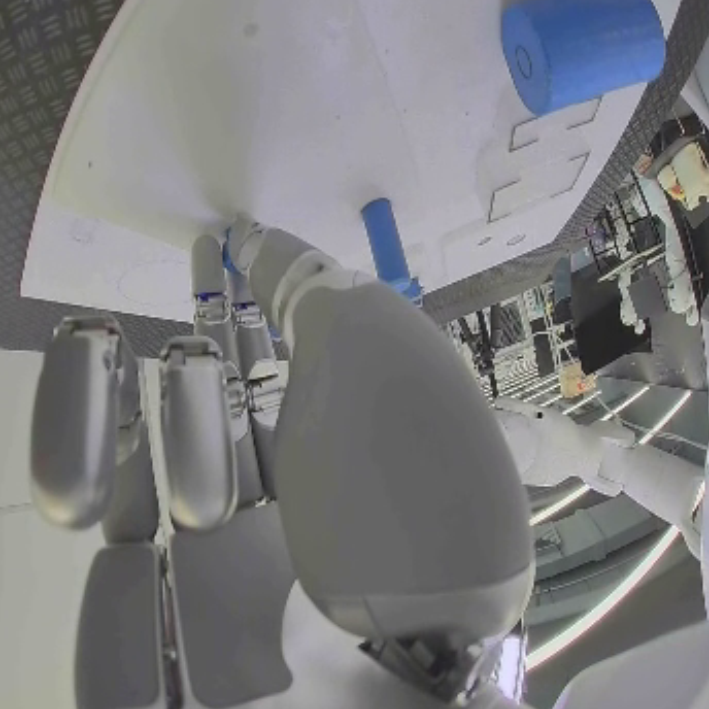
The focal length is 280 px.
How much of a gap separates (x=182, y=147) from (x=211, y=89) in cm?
2.5

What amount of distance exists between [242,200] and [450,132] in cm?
10.7

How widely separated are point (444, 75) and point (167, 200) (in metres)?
0.13

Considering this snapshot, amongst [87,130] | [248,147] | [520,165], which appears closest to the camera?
[87,130]

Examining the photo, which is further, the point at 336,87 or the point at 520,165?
the point at 520,165

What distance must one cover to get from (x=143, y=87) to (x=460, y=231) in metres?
0.22

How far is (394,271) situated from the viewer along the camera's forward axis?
138mm

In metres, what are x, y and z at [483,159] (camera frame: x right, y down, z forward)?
(0.078, -0.088, 0.139)

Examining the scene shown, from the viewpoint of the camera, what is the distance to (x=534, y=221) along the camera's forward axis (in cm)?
22.8

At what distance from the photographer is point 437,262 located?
0.848ft

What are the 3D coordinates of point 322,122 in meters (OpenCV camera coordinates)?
(-0.011, -0.075, 0.096)

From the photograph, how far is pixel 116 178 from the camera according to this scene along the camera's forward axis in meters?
0.07

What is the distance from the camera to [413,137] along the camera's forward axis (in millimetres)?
115

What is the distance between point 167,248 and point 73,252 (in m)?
0.06

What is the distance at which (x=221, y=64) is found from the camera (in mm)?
61

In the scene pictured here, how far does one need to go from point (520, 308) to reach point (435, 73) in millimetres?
2906

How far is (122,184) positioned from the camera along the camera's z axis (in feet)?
0.26

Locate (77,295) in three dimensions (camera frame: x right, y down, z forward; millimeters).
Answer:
(-181, -29, 122)

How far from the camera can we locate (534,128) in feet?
0.38

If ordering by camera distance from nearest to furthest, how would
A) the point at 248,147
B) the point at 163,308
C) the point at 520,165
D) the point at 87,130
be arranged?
the point at 87,130 → the point at 248,147 → the point at 520,165 → the point at 163,308

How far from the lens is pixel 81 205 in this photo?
7.5 centimetres

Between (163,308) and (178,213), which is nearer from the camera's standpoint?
(178,213)

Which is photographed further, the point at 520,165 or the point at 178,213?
the point at 520,165
